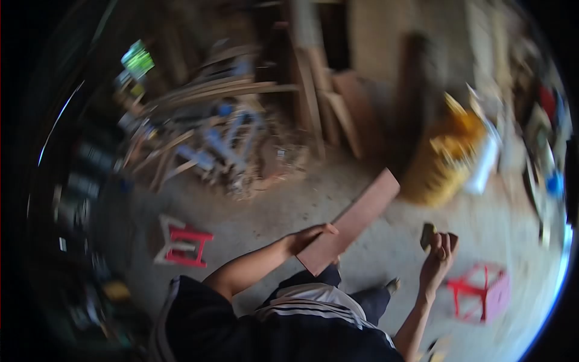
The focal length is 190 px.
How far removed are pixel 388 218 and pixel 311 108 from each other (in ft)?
3.198

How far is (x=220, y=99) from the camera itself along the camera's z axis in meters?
1.278

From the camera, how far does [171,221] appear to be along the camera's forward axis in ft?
4.229

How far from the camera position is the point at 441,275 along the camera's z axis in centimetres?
25.3

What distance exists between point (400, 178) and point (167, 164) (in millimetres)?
1485

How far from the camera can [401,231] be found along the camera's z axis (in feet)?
3.646

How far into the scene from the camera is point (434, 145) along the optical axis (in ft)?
2.325

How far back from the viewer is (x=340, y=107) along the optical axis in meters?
1.294

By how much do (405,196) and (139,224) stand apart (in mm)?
3061

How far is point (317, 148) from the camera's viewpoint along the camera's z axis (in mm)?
1472

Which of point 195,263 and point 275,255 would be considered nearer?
point 275,255

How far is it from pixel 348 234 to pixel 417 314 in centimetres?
26.8

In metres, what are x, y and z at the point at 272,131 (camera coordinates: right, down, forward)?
(-0.204, -0.472, 1.659)

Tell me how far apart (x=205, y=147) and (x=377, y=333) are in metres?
1.323

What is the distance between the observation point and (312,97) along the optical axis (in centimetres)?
126.9

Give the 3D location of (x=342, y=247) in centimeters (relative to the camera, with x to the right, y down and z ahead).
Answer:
(11.3, 15.5, 41.9)

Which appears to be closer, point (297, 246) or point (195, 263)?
point (297, 246)

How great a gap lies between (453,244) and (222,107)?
160.7 cm

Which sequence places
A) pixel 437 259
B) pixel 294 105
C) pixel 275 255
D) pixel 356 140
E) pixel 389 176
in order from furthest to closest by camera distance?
1. pixel 294 105
2. pixel 356 140
3. pixel 389 176
4. pixel 275 255
5. pixel 437 259

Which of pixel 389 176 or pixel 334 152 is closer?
pixel 389 176

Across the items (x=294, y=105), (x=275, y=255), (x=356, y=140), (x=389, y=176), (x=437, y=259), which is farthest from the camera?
(x=294, y=105)

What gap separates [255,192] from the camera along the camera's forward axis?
1585mm

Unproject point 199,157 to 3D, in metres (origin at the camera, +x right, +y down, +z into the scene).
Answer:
(-0.643, -0.169, 1.131)
